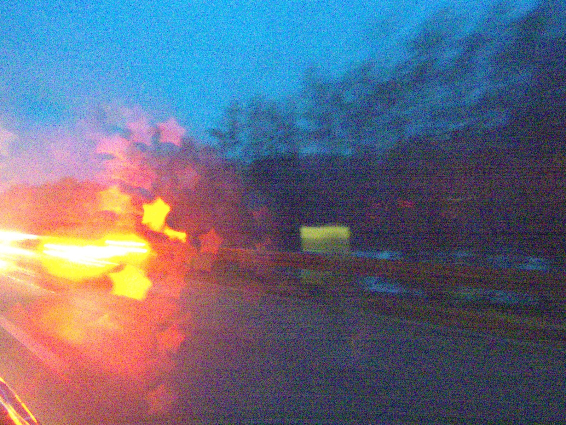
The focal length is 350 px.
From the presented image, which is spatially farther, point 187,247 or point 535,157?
point 535,157

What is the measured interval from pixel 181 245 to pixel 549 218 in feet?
67.4

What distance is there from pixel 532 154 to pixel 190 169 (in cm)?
3160

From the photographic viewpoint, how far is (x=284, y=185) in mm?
40845

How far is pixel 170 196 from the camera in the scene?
1522 inches

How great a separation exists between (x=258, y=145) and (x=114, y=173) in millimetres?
22524

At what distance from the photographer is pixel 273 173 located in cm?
3990

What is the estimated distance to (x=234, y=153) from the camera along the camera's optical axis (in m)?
38.0

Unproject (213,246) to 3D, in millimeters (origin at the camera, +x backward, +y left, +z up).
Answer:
(-8608, 1700, -809)

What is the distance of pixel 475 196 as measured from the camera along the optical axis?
23270 mm

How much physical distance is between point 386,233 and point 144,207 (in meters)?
36.9

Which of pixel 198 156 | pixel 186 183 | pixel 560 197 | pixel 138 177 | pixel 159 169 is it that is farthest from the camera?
pixel 138 177

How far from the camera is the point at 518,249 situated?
67.2 ft

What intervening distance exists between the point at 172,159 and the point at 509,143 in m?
37.5

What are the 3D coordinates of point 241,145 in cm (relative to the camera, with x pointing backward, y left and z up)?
(-3540, 422, 650)

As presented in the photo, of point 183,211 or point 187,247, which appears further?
point 183,211

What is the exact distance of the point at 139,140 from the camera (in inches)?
1936

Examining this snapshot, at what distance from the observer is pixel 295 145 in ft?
115

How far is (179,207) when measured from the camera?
39.7 metres

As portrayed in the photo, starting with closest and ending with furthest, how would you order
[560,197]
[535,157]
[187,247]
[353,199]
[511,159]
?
1. [187,247]
2. [560,197]
3. [535,157]
4. [511,159]
5. [353,199]

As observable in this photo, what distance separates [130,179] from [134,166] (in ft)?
11.5

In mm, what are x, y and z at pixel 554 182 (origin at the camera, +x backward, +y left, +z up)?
(-18220, -13891, 1465)
